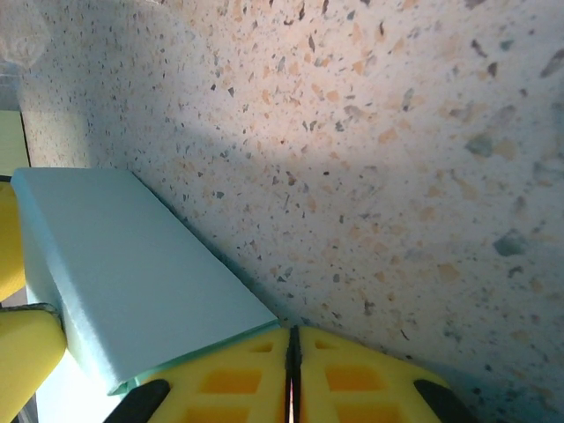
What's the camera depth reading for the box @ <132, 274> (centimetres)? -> 9.3
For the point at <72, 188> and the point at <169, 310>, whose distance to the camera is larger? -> point at <72, 188>
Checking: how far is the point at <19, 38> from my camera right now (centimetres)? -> 23.6
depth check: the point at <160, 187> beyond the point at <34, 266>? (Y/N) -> Y
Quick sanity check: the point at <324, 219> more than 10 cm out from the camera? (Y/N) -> N
